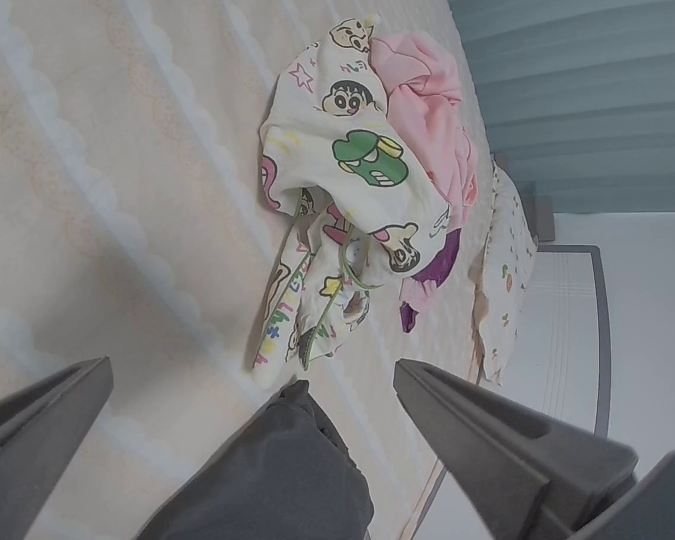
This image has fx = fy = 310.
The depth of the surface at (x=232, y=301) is 8 in.
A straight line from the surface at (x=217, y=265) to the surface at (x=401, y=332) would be 13 in long.
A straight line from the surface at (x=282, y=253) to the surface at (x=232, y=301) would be 2 in long.
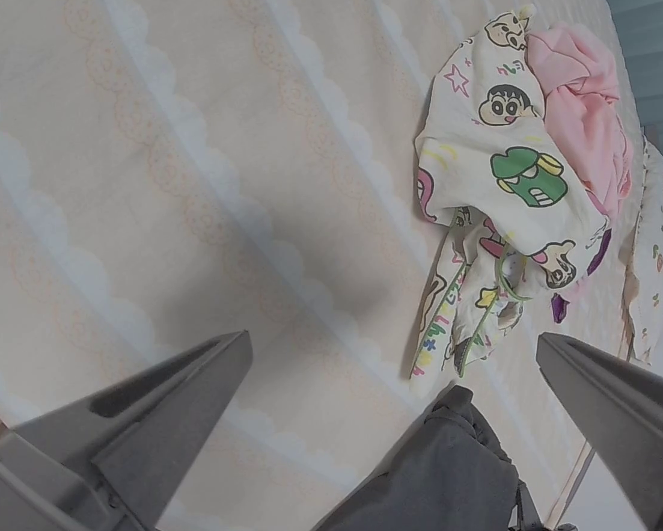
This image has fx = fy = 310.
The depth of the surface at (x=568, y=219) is 6 in.
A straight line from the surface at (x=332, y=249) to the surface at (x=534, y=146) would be 5 in long.
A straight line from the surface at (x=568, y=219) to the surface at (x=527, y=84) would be 4 in long.
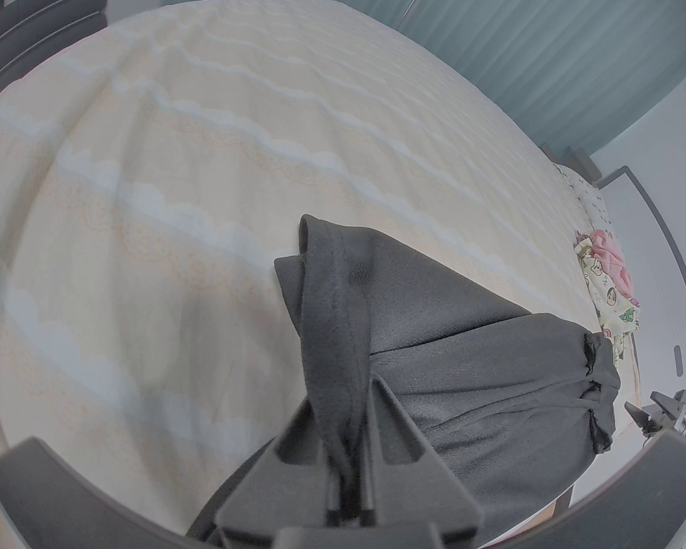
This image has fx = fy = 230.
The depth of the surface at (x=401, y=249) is 5 in.
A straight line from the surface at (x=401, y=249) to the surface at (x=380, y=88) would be 9 in long.
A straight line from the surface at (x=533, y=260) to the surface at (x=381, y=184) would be 9 in long.
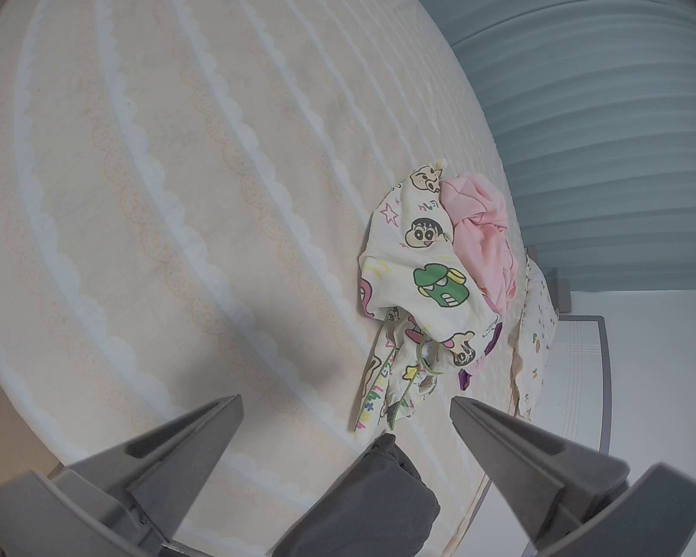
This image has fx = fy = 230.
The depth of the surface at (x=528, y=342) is 26 in.
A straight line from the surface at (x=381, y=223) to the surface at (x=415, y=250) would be 2 in long.
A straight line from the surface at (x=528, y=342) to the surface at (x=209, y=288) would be 36 in long.
